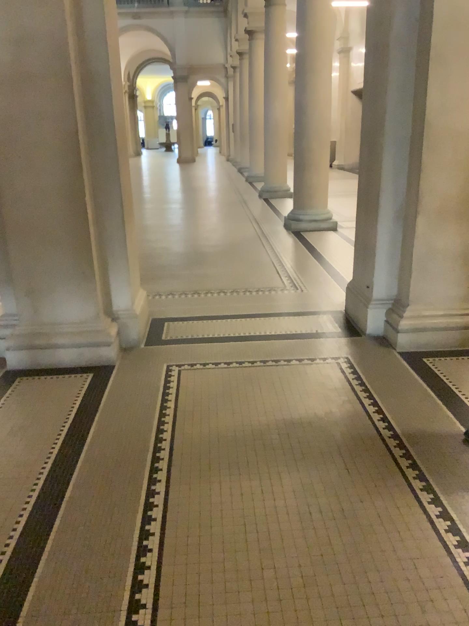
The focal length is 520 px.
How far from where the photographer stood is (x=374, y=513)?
6.74ft

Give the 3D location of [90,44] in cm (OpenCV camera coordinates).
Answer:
(-89, -162, 322)

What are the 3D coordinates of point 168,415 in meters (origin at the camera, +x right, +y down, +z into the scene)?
(-0.35, 0.59, 2.82)

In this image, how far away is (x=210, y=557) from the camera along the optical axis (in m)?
1.87

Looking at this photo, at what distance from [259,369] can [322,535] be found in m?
1.48

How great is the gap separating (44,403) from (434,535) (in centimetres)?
213

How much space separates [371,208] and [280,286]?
1394 mm

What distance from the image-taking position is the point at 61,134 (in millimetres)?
3156

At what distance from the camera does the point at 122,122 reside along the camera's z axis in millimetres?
3680

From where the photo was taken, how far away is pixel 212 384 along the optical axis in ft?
10.4

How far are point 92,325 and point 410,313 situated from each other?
217cm

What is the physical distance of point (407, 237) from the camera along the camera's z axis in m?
3.54

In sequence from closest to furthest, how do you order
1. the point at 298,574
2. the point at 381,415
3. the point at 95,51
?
the point at 298,574 < the point at 381,415 < the point at 95,51

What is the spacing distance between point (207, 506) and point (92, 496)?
492 mm

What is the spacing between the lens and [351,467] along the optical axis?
234 cm

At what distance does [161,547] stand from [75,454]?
0.77 meters

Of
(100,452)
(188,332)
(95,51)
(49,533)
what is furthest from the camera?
(188,332)

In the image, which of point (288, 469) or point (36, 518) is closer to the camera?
point (36, 518)

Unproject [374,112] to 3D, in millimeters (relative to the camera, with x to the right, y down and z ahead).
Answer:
(987, -1362, 3666)

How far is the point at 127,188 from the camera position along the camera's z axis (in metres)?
3.81

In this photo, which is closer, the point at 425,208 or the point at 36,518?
the point at 36,518

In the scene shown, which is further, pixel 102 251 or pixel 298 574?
pixel 102 251

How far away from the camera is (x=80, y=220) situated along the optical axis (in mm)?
3340
